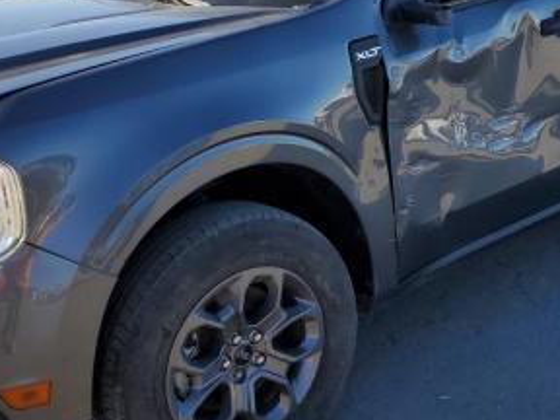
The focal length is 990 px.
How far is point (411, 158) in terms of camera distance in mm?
3086

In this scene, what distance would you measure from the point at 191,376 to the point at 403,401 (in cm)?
93

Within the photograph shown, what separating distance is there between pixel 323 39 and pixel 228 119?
0.44 metres

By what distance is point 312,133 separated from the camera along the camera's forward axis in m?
2.80

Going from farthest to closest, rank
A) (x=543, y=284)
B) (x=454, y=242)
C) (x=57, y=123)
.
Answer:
(x=543, y=284) → (x=454, y=242) → (x=57, y=123)

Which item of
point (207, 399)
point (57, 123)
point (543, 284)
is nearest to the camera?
point (57, 123)

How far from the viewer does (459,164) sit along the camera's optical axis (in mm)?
3244

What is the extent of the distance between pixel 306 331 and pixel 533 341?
3.81ft

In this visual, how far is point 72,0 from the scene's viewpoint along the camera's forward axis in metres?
3.38

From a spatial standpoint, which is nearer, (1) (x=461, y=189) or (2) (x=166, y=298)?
(2) (x=166, y=298)

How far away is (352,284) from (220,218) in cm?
69

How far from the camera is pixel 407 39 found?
302 cm

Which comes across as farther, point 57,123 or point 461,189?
point 461,189

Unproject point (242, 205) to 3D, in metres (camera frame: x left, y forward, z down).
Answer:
(0.10, 2.75, -0.01)

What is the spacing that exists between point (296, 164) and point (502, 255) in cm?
195

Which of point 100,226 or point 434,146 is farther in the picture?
point 434,146

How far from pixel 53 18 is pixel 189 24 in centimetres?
50

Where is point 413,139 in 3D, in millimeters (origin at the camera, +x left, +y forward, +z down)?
(-414, 3076, -221)

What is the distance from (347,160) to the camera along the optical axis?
290 centimetres

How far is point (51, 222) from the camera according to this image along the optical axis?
230 centimetres

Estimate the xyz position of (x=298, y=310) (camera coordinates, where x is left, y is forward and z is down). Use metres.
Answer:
(-0.05, 2.89, 0.29)

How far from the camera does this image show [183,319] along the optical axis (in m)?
2.60

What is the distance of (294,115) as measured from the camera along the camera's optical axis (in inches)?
108
